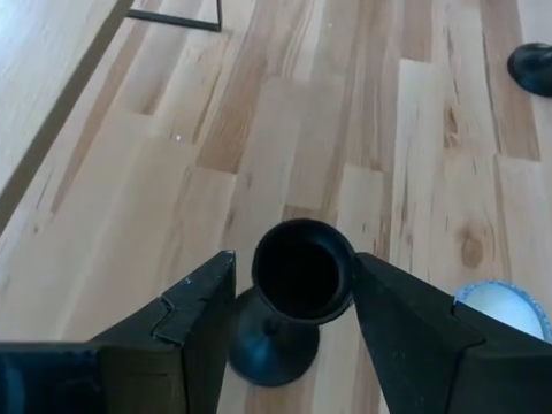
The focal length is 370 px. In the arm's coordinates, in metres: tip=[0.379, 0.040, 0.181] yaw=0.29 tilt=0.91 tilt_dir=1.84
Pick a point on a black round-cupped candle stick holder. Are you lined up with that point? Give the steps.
Black round-cupped candle stick holder: at (298, 297)
Spot straight below the gripper: (291, 288)
Offset right in the picture ≈ 0.002 m
Offset up in the picture ≈ -0.003 m
Picture right, in the arm's axes = (cos(yaw), sin(yaw)) = (cos(0.29), sin(0.29)) = (0.958, 0.286)
Picture up, in the arm's axes = (-sin(yaw), cos(yaw)) = (-0.286, 0.958)
Move = offset right · picture right + offset up · picture up = 0.002 · (0.958, 0.286) + (-0.003) · (-0.286, 0.958) = (0.003, -0.002) m
Goal = tip + move = (0.379, 0.040) + (0.003, -0.002) = (0.382, 0.038) m
Distance to move = √(0.003² + (-0.002)²) = 0.004 m
Lined up (within 0.02 m)? 0.004 < 0.02, so yes
